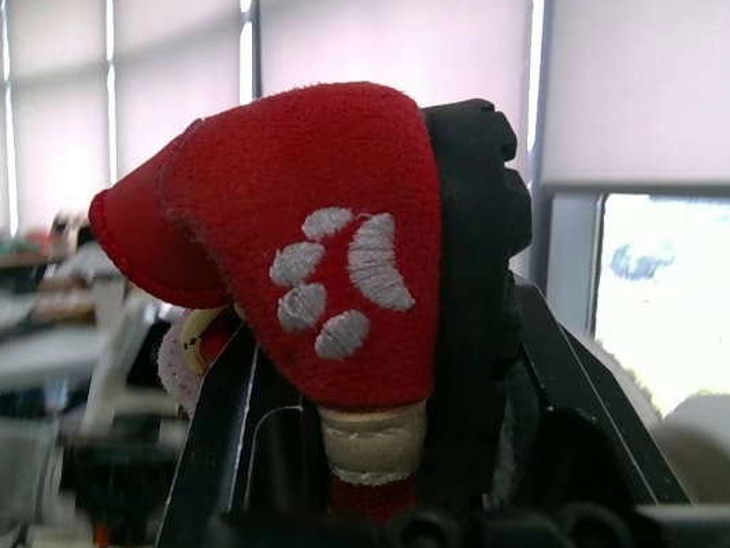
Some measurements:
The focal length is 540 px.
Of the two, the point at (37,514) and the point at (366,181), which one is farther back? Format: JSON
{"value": "point at (37,514)"}

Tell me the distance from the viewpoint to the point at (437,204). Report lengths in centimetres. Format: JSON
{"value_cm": 6.1}

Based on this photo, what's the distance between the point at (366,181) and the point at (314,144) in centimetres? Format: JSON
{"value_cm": 0.8}

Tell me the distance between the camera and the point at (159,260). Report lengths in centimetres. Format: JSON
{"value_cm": 7.9}

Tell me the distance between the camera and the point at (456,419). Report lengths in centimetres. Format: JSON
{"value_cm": 6.8}

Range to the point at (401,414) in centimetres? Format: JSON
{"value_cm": 6.4}

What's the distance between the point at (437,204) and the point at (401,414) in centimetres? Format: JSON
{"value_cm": 2.5}

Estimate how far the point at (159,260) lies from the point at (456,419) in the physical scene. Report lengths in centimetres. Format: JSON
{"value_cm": 4.8}

